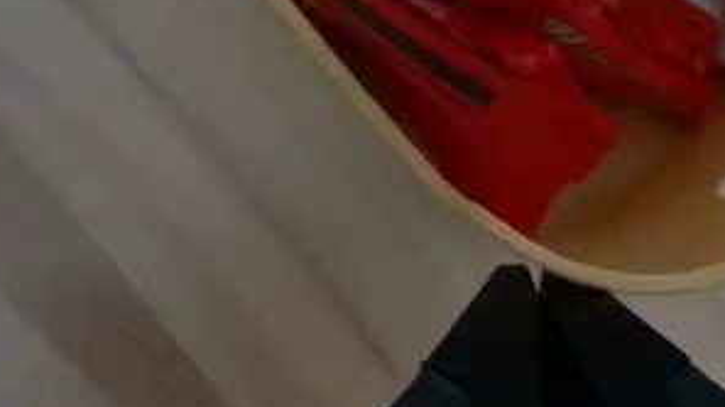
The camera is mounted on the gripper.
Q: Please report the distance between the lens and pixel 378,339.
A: approx. 15.1 centimetres
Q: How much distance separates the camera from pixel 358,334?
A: approx. 15.1 centimetres
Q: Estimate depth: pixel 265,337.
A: approx. 15.0 centimetres
